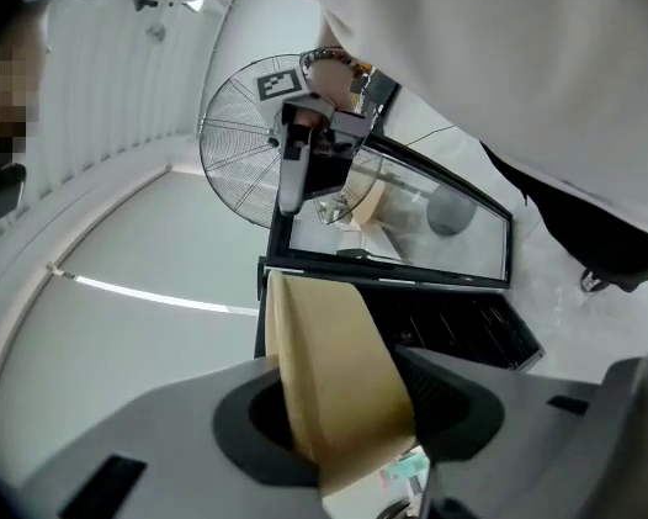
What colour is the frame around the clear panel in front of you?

The frame is black.

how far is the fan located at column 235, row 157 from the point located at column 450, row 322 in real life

It comes to 1003 mm.

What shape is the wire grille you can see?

Round

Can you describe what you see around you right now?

My gripper is around a flat tan item, next to a black object with a black-framed clear panel. Behind the panel is a round wire grille like a fan's, and a hand is holding a grey device with a black-and-white square marker on it. Someone in a light top is close by on the right, and the floor and walls are pale.

